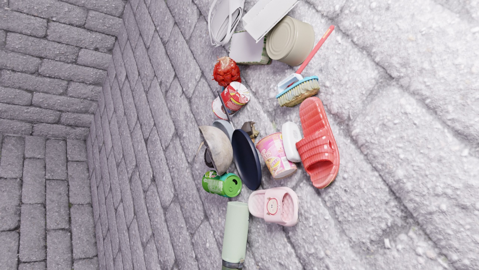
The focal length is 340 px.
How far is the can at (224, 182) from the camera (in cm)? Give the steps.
Edges: (201, 181), (242, 187)
Actual span across the view ≈ 14.1 cm
Apparent span = √((242 − 201)² + (187 − 181)²) = 41 px
Depth = focal length × actual span / apparent span = 340 × 14.1 / 41 = 116.9 cm
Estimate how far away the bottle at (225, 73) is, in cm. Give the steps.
Edges: (225, 56), (225, 87)
Actual span across the view ≈ 11.0 cm
Apparent span = 87 − 56 = 31 px
Depth = focal length × actual span / apparent span = 340 × 11.0 / 31 = 120.6 cm
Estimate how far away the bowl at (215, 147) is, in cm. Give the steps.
Edges: (210, 125), (220, 175)
Actual span across the view ≈ 16.8 cm
Apparent span = √((220 − 210)² + (175 − 125)²) = 51 px
Depth = focal length × actual span / apparent span = 340 × 16.8 / 51 = 112.0 cm
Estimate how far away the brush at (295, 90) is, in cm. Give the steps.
Edges: (277, 99), (317, 76)
Actual span across the view ≈ 12.7 cm
Apparent span = √((317 − 277)² + (99 − 76)²) = 46 px
Depth = focal length × actual span / apparent span = 340 × 12.7 / 46 = 93.9 cm
